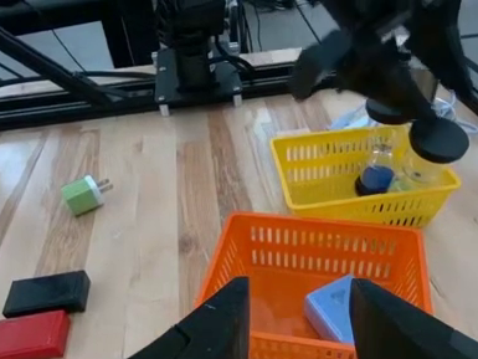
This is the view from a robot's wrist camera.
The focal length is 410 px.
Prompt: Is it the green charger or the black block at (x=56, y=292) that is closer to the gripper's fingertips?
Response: The black block.

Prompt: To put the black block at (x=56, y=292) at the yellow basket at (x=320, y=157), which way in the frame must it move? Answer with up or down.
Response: Up.

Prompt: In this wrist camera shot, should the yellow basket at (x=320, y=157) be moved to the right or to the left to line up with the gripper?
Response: Left.

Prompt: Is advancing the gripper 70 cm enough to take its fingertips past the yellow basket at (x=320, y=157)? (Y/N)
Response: Y.

